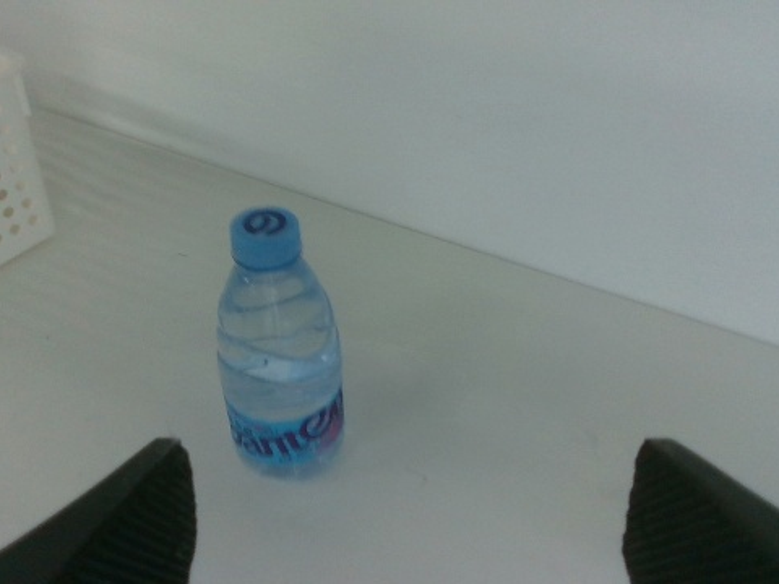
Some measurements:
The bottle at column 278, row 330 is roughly 6cm across.
